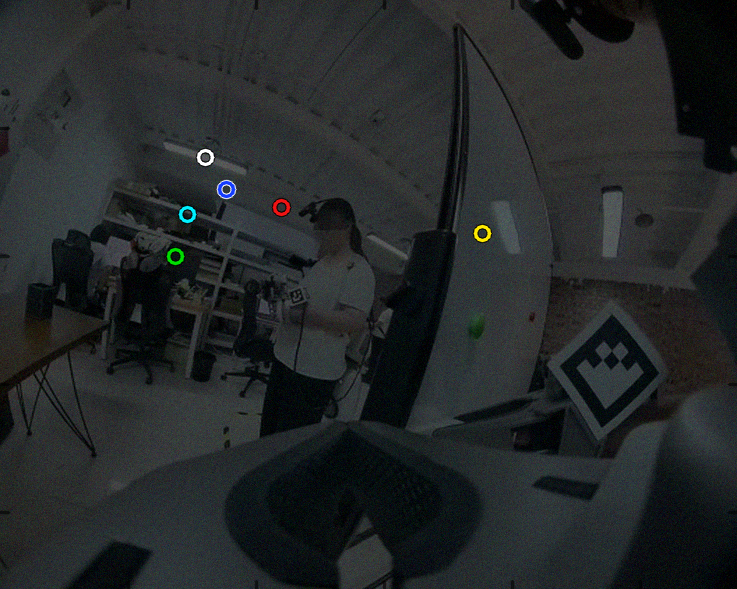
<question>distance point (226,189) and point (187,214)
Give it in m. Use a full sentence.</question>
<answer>Taking depth into account, point (226,189) and point (187,214) are 1.05 m apart.</answer>
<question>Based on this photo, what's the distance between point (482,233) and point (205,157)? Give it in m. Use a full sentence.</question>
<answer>The real-world distance between point (482,233) and point (205,157) is approximately 3.56 m.</answer>
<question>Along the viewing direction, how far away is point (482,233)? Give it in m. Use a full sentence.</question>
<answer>Point (482,233) is at a depth of 0.26 m.</answer>
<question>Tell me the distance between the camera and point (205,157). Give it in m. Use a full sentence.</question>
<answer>The camera's distance to point (205,157) comes out to 2.17 m.</answer>
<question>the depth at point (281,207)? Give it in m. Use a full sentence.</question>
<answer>From where the picture was taken, point (281,207) is about 3.95 m away.</answer>
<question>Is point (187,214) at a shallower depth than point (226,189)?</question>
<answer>Yes</answer>
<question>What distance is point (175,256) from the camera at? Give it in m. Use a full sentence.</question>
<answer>Judging by eye, point (175,256) is 2.27 m from the camera.</answer>
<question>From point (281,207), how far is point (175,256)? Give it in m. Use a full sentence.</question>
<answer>The actual distance between point (281,207) and point (175,256) is close to 2.27 m.</answer>
